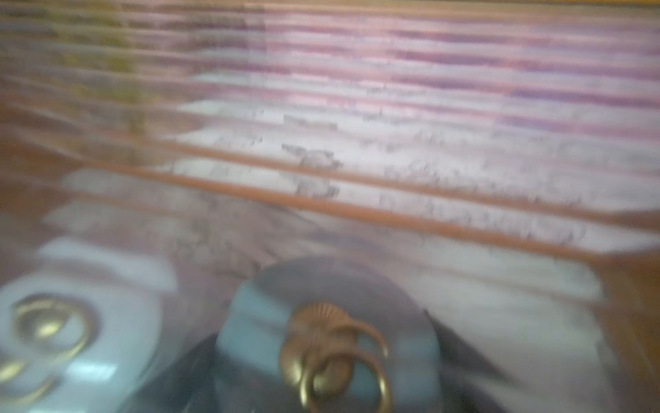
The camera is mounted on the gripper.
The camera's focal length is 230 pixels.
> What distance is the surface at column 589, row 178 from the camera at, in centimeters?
Estimated at 21.3 cm.
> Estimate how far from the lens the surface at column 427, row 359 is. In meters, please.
Depth: 0.073 m.
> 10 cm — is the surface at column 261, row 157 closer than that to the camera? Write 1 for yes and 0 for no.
0
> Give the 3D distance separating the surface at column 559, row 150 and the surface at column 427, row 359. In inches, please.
Around 10.8 in, point to point.
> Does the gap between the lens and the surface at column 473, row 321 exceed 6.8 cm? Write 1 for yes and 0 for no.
1
